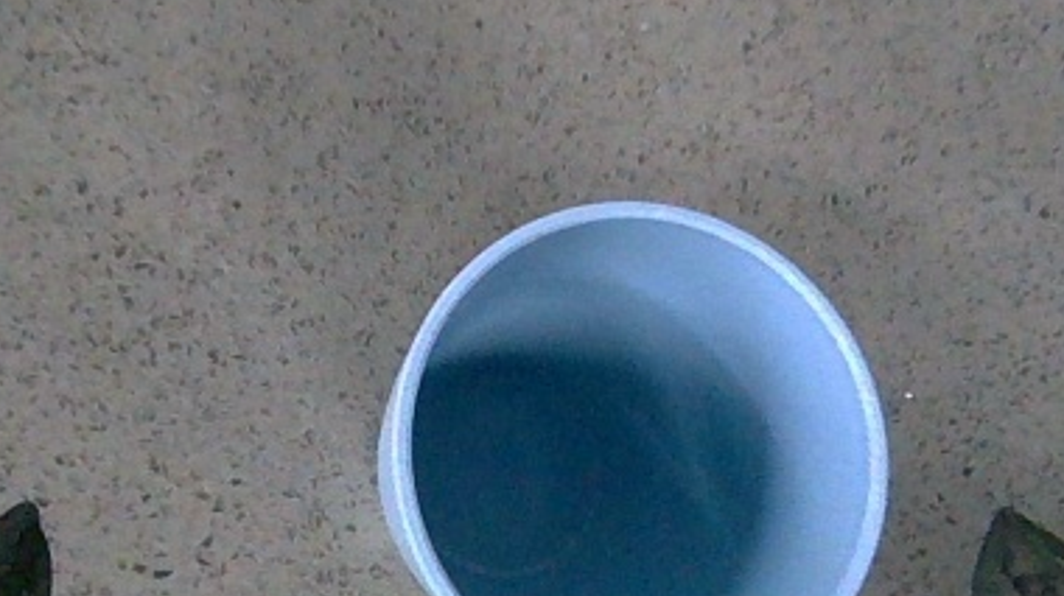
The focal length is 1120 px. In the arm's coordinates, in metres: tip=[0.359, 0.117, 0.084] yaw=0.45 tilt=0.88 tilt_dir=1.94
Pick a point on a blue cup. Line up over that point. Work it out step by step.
Blue cup: pixel (637, 449)
Spot straight below the gripper: (437, 590)
Error right in the picture ≈ 0.061 m
Error up in the picture ≈ 0.044 m
Picture right, in the arm's axes = (cos(yaw), sin(yaw)) = (cos(0.45), sin(0.45)) = (0.900, 0.435)
Picture up, in the arm's axes = (-sin(yaw), cos(yaw)) = (-0.435, 0.900)
Move = error right · picture right + error up · picture up = 0.061 · (0.900, 0.435) + 0.044 · (-0.435, 0.900) = (0.036, 0.066) m
Goal = tip + move = (0.359, 0.117) + (0.036, 0.066) = (0.395, 0.183) m
Distance to move = √(0.036² + 0.066²) = 0.075 m
Already lined up (within 0.02 m)? 0.075 ≥ 0.02, so no
